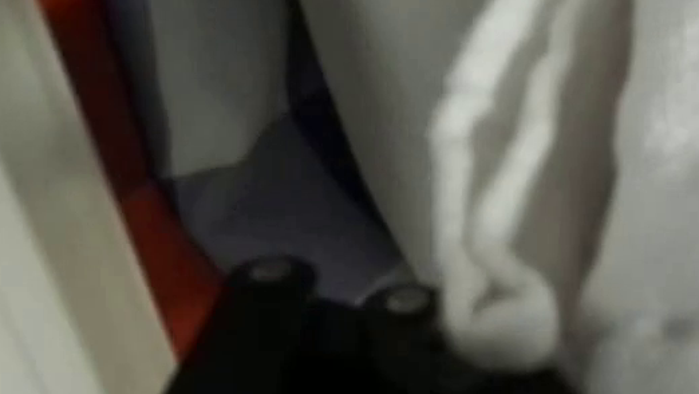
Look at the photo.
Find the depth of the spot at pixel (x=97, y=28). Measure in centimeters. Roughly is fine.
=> 18 centimeters.
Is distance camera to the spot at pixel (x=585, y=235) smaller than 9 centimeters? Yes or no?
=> No.
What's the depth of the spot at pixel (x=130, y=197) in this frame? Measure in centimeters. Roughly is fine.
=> 18 centimeters.
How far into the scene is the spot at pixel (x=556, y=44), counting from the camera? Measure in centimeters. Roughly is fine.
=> 13 centimeters.
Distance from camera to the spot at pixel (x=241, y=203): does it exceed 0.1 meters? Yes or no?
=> Yes.
